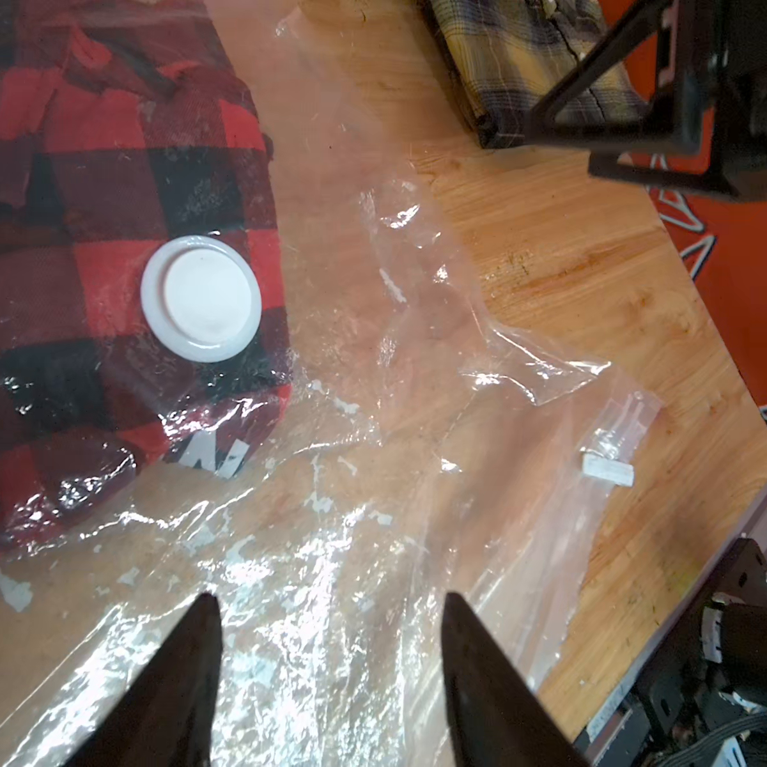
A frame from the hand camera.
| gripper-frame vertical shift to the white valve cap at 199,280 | Up 3.9 cm |
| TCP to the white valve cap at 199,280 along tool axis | 11.3 cm |
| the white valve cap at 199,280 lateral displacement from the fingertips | Left 5.3 cm |
